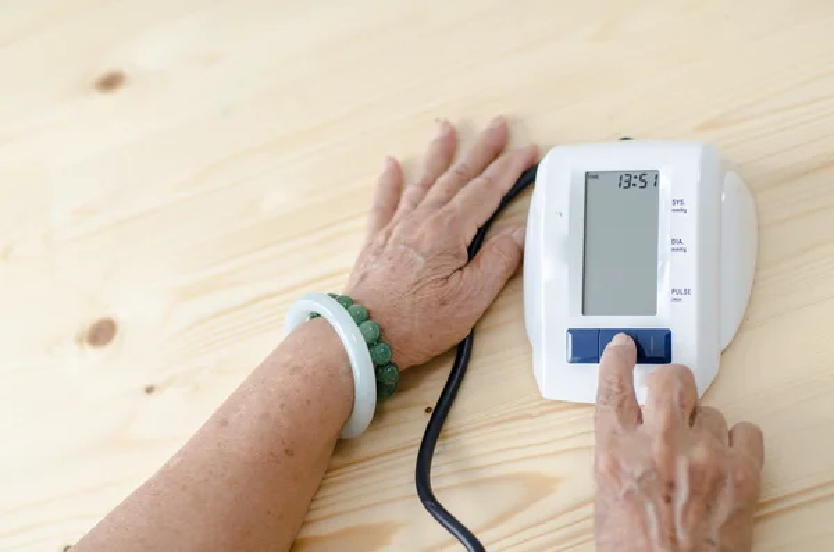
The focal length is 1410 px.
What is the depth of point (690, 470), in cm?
71.8
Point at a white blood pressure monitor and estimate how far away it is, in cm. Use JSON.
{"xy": [635, 260], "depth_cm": 77.0}
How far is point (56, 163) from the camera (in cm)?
96.3
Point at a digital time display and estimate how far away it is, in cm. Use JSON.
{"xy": [620, 244], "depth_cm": 77.3}
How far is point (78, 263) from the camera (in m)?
0.92
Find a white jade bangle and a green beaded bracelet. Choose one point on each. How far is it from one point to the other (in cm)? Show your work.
White jade bangle: at (353, 355), depth ≈ 79.4 cm
Green beaded bracelet: at (374, 346), depth ≈ 80.0 cm
Difference in the image plane ≈ 1.2 cm
Depth difference = 80.0 − 79.4 = 0.6 cm
Total distance = √(difference in the image plane² + depth difference²) = √(1.2² + 0.6²) = 1.3 cm
